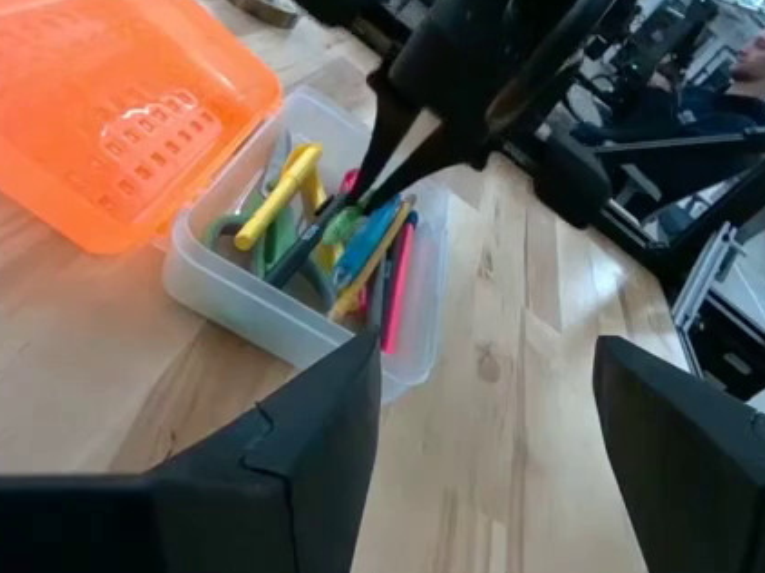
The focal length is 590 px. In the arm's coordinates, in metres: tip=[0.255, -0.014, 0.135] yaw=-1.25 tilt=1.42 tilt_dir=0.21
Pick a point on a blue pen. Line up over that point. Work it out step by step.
Blue pen: pixel (363, 242)
Where the gripper would land: below the picture
Error right in the picture ≈ 0.008 m
Error up in the picture ≈ 0.220 m
Picture right, in the arm's axes = (cos(yaw), sin(yaw)) = (cos(-1.25), sin(-1.25)) = (0.315, -0.949)
Picture up, in the arm's axes = (-sin(yaw), cos(yaw)) = (0.949, 0.315)
Move = error right * picture right + error up * picture up = 0.008 * (0.315, -0.949) + 0.220 * (0.949, 0.315) = (0.211, 0.062) m
Goal = tip + move = (0.255, -0.014) + (0.211, 0.062) = (0.466, 0.048) m
Distance to move = sqrt(0.211^2 + 0.062^2) = 0.220 m
Lined up before the move (within 0.02 m)? 0.220 >= 0.02, so no
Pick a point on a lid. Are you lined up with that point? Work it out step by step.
Lid: pixel (49, 58)
Where the gripper would land: below the picture
Error right in the picture ≈ -0.177 m
Error up in the picture ≈ 0.222 m
Picture right, in the arm's axes = (cos(yaw), sin(yaw)) = (cos(-1.25), sin(-1.25)) = (0.315, -0.949)
Picture up, in the arm's axes = (-sin(yaw), cos(yaw)) = (0.949, 0.315)
Move = error right * picture right + error up * picture up = -0.177 * (0.315, -0.949) + 0.222 * (0.949, 0.315) = (0.155, 0.238) m
Goal = tip + move = (0.255, -0.014) + (0.155, 0.238) = (0.410, 0.224) m
Distance to move = sqrt(0.155^2 + 0.238^2) = 0.284 m
Lined up (within 0.02 m)? 0.284 >= 0.02, so no
